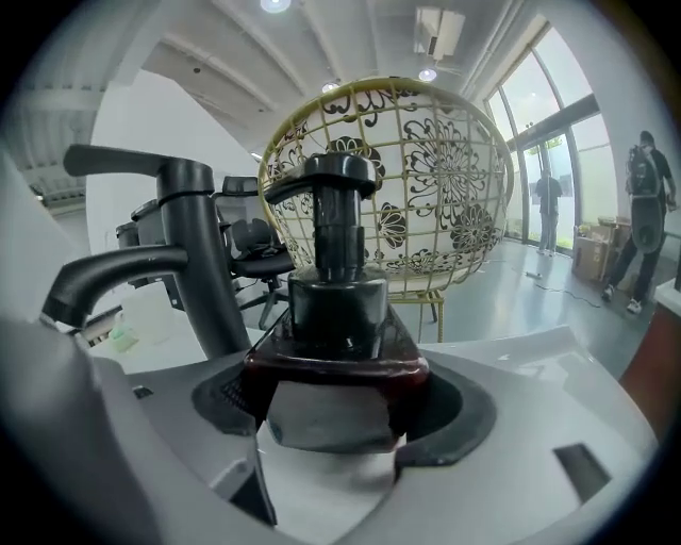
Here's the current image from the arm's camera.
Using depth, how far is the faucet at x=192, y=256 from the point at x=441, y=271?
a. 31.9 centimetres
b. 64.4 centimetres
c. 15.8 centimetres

a.

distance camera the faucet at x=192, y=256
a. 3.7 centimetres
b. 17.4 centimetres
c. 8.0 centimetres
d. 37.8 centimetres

c.

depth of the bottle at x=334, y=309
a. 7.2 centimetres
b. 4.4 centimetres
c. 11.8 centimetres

a.

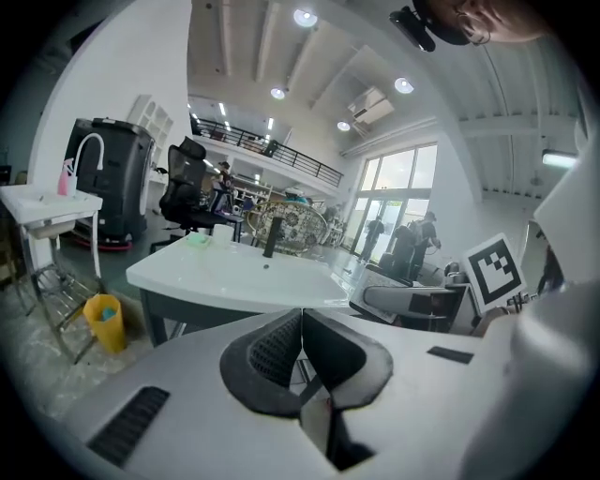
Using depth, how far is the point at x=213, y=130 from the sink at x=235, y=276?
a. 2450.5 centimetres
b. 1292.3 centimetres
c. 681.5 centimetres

c.

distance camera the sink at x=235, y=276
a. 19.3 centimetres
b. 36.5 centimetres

b.

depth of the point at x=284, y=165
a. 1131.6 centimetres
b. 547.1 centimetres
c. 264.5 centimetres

b.

